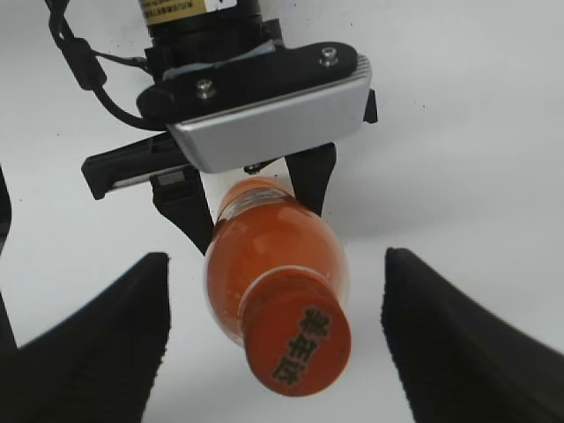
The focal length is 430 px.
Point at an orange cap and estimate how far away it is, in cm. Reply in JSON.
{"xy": [296, 330], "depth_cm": 11.7}
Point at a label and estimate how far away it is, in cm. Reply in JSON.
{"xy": [159, 15], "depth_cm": 19.4}
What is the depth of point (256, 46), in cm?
18.8
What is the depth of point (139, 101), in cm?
15.0
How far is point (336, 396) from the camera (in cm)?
36.7
